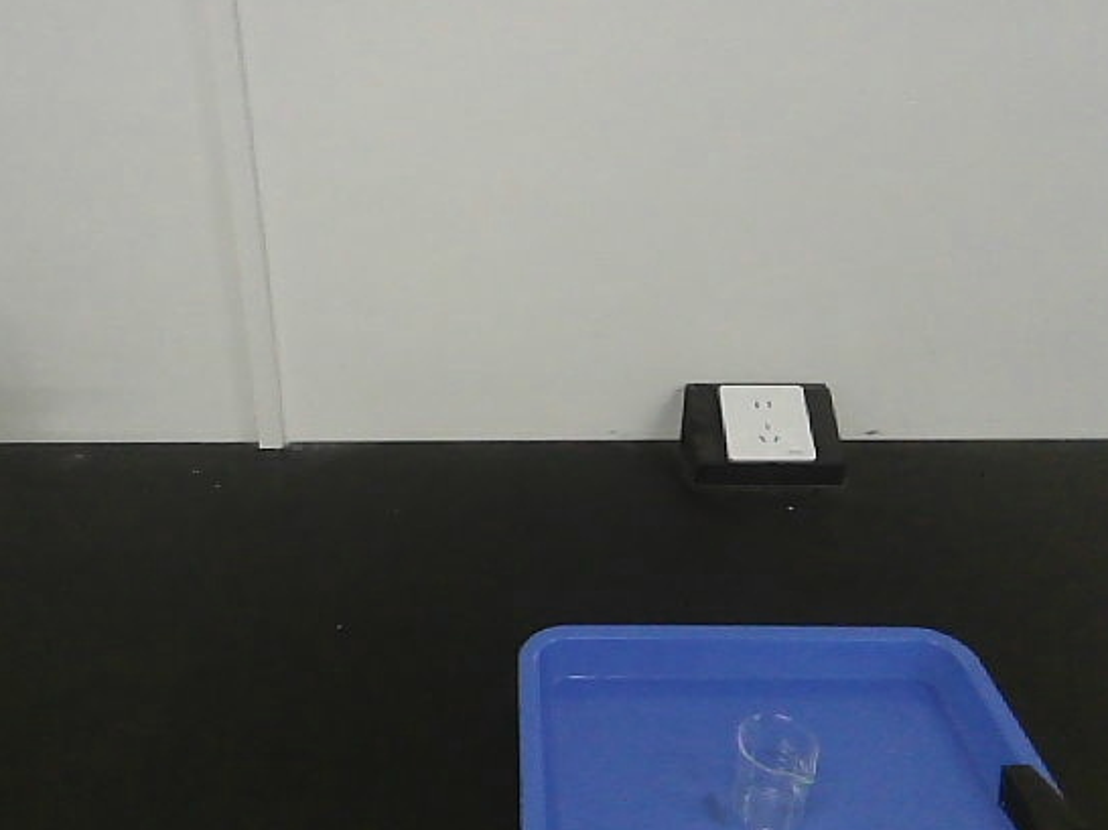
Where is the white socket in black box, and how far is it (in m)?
(731, 433), 0.988 m
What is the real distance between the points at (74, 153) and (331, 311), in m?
0.281
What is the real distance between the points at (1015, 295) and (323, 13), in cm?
72.8
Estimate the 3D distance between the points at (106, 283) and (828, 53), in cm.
72.9
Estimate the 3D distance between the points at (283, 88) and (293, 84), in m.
0.011
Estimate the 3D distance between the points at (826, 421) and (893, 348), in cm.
10.8
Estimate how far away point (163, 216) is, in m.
0.965
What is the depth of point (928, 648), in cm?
74.2
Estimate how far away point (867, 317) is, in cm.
101.9
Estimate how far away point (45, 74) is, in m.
0.912
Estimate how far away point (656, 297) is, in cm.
100.2
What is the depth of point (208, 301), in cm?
99.8
